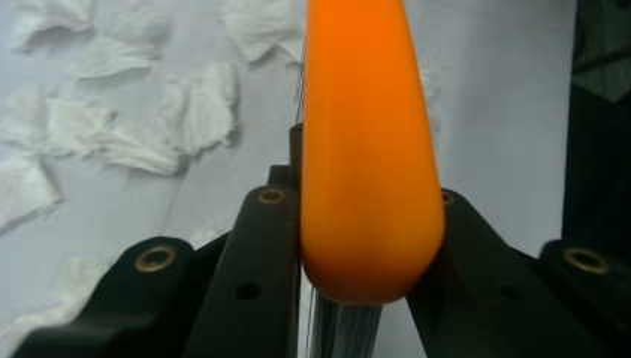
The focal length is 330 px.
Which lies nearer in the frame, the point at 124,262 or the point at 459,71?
the point at 124,262

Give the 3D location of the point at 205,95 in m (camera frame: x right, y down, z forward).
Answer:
(-0.062, -0.047, 0.183)

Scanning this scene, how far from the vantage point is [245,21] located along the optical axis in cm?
18.7

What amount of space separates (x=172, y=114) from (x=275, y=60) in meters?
0.07

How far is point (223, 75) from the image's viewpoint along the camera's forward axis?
0.19 metres

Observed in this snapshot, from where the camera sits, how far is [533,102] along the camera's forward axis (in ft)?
0.62

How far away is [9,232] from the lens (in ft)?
0.54

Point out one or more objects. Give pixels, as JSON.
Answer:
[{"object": "brush", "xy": [365, 150]}]

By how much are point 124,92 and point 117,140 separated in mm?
33

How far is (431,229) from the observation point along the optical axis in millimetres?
60

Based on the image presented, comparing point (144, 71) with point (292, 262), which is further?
point (144, 71)

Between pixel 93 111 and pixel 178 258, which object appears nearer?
pixel 178 258

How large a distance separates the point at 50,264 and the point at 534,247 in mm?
247

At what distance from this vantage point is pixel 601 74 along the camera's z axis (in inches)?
35.08

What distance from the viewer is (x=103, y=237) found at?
0.17m

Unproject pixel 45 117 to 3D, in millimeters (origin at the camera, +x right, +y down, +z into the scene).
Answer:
(-150, -34, 179)

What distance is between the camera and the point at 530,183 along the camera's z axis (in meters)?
0.18

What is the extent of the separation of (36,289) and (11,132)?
0.09m
